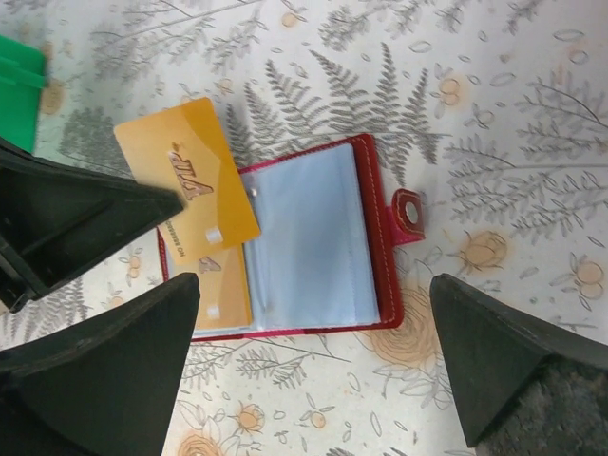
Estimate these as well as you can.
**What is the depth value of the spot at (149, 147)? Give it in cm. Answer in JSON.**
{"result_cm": 22.5}

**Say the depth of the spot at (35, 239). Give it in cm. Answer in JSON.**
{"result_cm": 21.0}

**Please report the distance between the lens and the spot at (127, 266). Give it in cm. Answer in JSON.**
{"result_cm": 30.5}

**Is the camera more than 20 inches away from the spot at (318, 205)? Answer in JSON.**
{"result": false}

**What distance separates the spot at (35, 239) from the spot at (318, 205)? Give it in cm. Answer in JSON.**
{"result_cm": 14.5}

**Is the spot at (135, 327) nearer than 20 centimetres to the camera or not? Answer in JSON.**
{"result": true}

